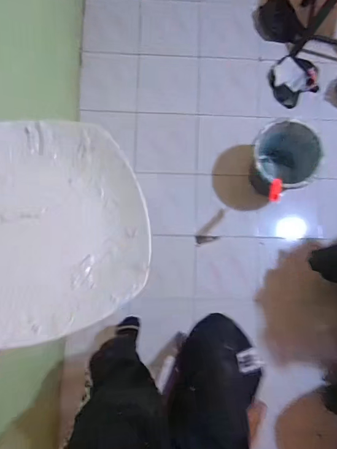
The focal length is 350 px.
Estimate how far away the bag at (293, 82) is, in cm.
171.9
